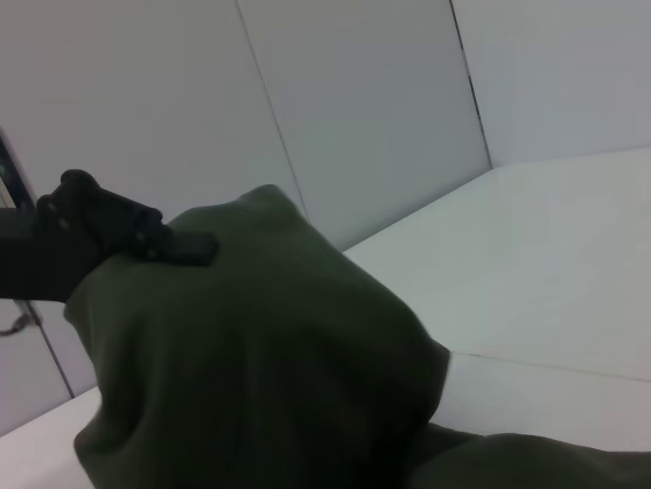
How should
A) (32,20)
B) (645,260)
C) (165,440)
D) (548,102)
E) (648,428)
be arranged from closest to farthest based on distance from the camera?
(165,440), (648,428), (645,260), (32,20), (548,102)

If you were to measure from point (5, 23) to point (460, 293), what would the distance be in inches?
22.45

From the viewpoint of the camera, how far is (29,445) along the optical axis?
73.7 cm

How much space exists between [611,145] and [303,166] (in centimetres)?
47.1

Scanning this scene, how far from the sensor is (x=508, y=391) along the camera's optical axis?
509mm

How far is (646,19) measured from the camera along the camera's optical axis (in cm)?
96.2

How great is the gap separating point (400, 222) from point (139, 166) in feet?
1.382

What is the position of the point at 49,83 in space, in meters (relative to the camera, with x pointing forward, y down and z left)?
(0.816, -0.182, 0.311)

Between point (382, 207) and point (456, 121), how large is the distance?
0.722ft

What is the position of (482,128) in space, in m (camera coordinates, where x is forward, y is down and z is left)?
(1.240, -0.203, -0.276)

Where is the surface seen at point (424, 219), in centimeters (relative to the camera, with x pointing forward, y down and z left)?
(107.6, -3.8, -15.1)

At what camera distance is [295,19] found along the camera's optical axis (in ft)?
3.318

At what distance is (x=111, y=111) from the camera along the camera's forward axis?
0.858 metres

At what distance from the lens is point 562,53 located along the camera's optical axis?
42.23 inches

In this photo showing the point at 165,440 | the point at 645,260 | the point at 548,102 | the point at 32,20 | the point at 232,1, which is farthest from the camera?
the point at 548,102

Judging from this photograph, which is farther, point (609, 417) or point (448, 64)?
point (448, 64)

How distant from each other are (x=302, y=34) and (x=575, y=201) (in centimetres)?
44.5

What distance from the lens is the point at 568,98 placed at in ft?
3.594

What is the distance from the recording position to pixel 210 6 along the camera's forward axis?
93.2cm

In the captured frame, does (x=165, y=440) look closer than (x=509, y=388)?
Yes

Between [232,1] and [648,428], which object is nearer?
[648,428]

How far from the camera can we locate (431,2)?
1.161 meters

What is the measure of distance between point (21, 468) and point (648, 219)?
26.86 inches
